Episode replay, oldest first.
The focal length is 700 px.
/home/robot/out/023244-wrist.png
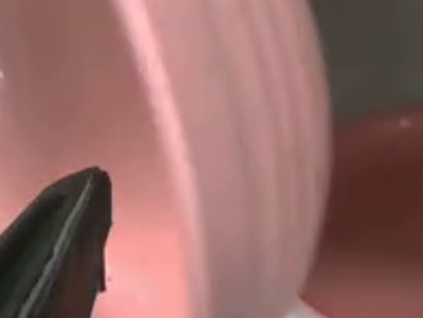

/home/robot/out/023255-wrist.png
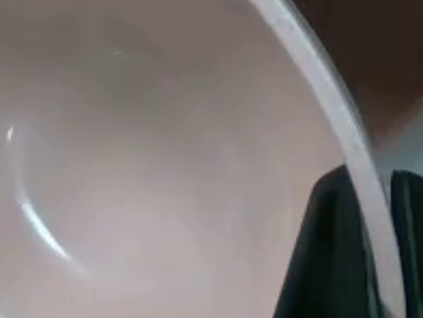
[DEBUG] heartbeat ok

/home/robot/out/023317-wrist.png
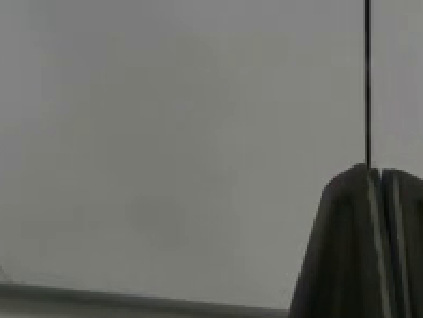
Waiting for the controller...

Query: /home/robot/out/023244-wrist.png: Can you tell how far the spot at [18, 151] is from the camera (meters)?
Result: 0.194 meters
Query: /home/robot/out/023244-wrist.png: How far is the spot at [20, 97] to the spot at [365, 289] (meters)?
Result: 0.210 meters
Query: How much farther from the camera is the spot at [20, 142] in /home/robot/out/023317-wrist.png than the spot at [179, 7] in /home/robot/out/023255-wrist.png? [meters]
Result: 0.501 meters
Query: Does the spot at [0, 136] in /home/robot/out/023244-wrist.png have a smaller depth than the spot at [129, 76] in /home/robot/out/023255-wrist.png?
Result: nope
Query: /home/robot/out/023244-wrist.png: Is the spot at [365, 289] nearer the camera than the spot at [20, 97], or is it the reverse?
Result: the spot at [20, 97]
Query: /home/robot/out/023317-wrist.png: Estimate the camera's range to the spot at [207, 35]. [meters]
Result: 0.510 meters
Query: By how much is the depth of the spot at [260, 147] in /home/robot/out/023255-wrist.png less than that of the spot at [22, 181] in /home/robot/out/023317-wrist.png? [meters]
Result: 0.535 meters
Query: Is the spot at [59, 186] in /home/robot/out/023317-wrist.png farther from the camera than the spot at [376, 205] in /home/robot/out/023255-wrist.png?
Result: yep
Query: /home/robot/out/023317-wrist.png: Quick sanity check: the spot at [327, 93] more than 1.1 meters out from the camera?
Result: nope
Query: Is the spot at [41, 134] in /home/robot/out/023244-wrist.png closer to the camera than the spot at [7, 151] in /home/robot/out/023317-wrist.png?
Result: yep
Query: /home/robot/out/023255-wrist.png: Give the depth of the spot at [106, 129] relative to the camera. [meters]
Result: 0.161 meters
